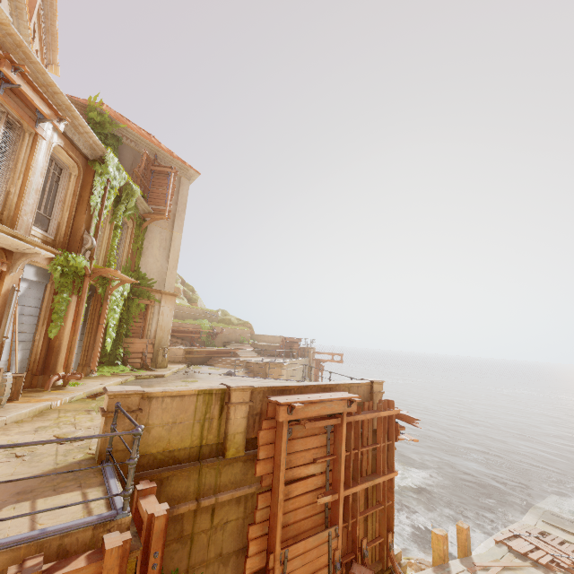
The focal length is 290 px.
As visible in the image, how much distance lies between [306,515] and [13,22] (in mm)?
18775

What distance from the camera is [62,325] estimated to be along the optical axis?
33.4 feet

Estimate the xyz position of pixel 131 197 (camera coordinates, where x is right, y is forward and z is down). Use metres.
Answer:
(-7.70, 14.20, -4.41)

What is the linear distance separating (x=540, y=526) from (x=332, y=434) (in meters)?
17.4

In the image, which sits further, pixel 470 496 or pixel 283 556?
pixel 470 496

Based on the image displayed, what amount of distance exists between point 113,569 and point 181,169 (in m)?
19.7

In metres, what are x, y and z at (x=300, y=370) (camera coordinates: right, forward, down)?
(1.27, 27.98, 8.18)

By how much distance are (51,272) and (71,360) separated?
314 cm

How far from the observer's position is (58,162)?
10172 millimetres

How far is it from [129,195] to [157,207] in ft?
11.8

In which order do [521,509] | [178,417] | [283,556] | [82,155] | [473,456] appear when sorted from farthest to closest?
1. [473,456]
2. [521,509]
3. [82,155]
4. [283,556]
5. [178,417]

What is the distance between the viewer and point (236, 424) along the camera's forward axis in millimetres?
6438

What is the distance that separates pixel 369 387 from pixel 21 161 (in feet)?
41.2

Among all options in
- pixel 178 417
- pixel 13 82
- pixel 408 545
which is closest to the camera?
pixel 178 417

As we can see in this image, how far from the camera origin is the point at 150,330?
16.7 metres

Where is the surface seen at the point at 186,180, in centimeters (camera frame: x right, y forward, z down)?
(-676, 1923, -712)

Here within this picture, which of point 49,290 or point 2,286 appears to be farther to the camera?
point 49,290

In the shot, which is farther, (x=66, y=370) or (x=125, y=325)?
(x=125, y=325)

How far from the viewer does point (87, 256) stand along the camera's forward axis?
11172mm

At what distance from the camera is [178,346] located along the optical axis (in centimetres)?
2195

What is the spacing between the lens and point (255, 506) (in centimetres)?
652

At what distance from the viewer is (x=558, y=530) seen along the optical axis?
15.6 m

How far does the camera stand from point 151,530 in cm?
372
